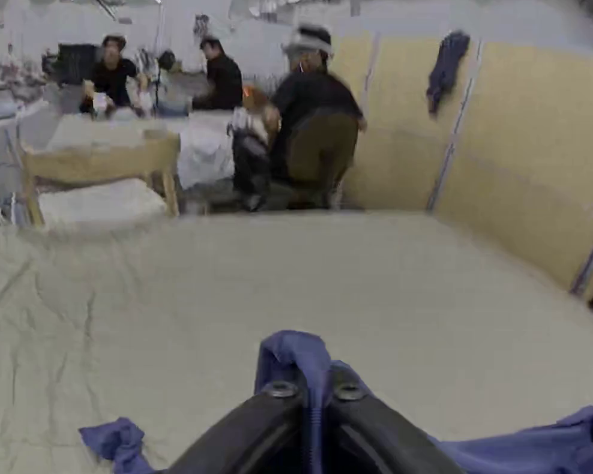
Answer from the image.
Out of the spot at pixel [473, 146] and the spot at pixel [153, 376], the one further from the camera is the spot at pixel [473, 146].
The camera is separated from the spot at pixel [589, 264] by 1.114 meters.
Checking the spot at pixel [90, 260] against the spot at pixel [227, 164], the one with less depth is the spot at pixel [90, 260].
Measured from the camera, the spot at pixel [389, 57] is 2.228 meters away.
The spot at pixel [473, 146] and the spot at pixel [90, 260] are 1.828 meters apart.
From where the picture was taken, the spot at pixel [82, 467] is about 0.343 meters away.
